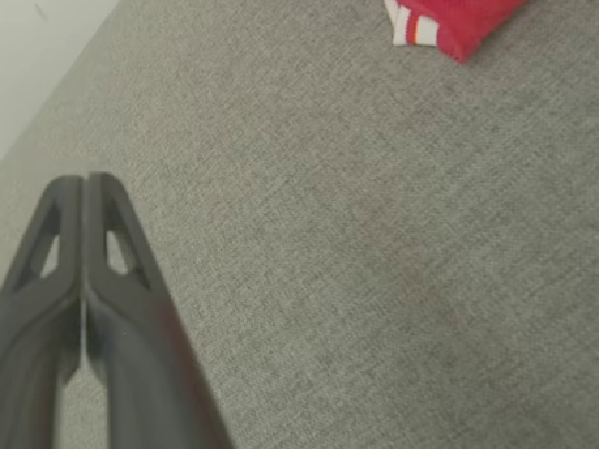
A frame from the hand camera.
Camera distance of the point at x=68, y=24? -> 54.7 cm
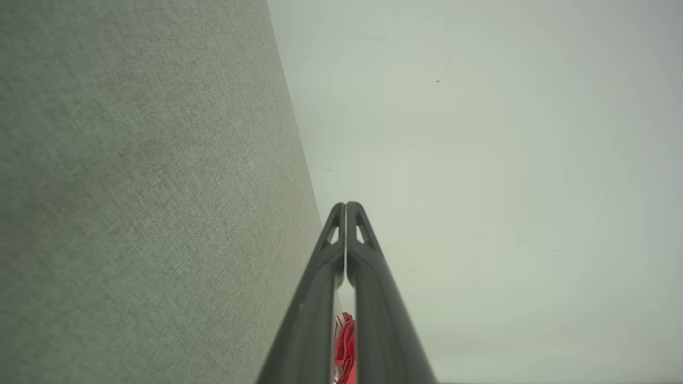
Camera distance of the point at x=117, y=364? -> 13.1 cm
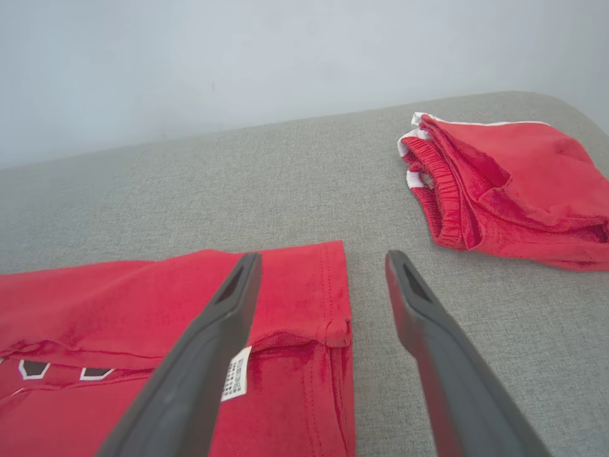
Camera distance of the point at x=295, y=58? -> 49.3 cm
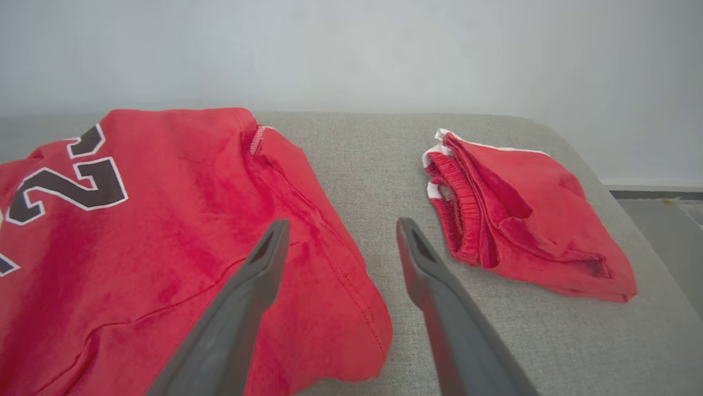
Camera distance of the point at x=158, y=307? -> 18.1 cm
